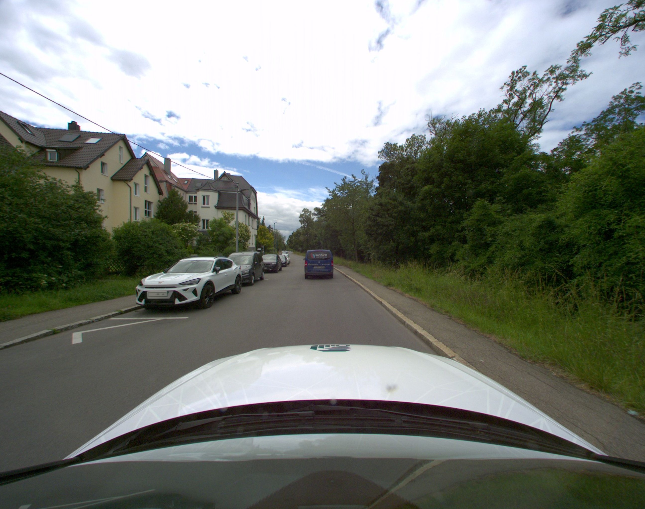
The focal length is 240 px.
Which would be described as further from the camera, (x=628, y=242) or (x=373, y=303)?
(x=373, y=303)

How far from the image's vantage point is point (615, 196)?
16.1 ft

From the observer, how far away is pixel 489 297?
5952 millimetres

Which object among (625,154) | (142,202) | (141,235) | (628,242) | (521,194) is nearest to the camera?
(628,242)

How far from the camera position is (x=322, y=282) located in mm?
11732

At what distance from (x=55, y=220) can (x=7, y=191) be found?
1420mm

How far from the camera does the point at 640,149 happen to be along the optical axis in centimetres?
444

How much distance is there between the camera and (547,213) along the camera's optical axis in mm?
7847

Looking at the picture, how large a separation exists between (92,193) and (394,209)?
60.9 feet

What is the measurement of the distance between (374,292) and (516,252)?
461 centimetres

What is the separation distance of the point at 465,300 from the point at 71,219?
538 inches

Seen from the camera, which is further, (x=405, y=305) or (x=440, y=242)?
(x=440, y=242)

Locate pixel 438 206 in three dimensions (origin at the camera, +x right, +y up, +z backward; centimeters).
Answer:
(798, 330, -1735)

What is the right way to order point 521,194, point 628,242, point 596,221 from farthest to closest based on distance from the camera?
point 521,194
point 596,221
point 628,242

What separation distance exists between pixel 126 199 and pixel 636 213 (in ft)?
119

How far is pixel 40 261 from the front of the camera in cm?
780

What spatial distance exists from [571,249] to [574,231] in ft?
3.15

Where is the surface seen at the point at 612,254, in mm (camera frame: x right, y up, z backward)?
(5374, -26, -4546)

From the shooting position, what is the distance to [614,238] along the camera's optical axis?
4591 mm

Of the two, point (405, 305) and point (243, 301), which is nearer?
point (405, 305)

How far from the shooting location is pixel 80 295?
608 centimetres

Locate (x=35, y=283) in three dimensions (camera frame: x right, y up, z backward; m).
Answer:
(-7.55, -0.77, -6.25)

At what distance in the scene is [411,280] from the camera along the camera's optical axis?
10.4m
